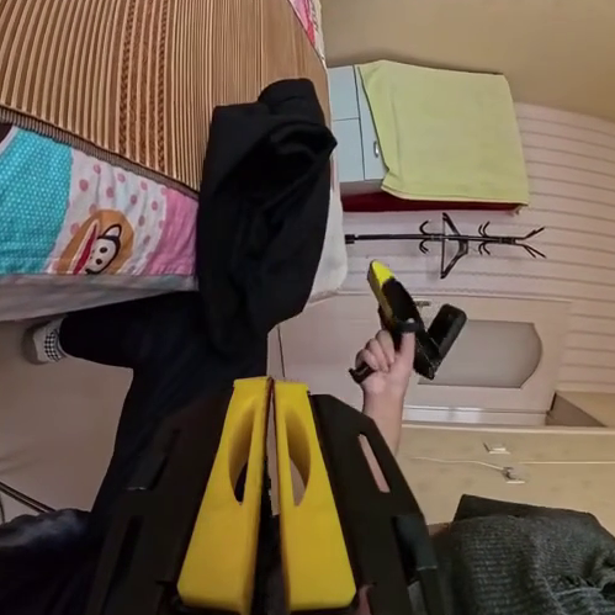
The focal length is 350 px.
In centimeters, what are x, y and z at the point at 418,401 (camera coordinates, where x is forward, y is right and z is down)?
(286.3, 97.4, 77.7)

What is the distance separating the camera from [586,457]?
144.0 centimetres

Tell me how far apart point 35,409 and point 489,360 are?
3077mm

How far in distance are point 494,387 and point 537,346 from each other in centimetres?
53.1

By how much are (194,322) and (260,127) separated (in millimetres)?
356

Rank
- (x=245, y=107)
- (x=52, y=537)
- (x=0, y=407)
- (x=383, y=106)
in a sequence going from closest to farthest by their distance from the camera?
1. (x=52, y=537)
2. (x=245, y=107)
3. (x=0, y=407)
4. (x=383, y=106)

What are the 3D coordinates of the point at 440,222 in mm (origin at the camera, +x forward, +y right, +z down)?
(2729, 1068, -715)

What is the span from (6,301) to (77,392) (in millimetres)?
849

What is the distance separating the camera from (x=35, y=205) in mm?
216

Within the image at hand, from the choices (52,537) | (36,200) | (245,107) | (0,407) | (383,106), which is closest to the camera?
(36,200)

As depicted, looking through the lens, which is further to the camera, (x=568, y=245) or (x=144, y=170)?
(x=568, y=245)

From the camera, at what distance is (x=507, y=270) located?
2.741 metres

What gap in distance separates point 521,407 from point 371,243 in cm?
197.6

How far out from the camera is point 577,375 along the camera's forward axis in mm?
2667

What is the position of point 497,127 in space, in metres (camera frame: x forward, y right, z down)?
(2.381, 1.469, -1.468)

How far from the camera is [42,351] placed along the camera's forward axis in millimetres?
819

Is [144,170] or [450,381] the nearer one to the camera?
[144,170]

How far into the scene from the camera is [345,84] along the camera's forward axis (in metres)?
2.441

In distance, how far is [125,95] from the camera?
314 mm

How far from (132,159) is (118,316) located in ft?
1.470

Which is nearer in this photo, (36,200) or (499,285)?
(36,200)

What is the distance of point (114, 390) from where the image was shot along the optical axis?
1.132 meters

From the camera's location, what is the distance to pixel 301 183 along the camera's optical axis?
0.588 meters
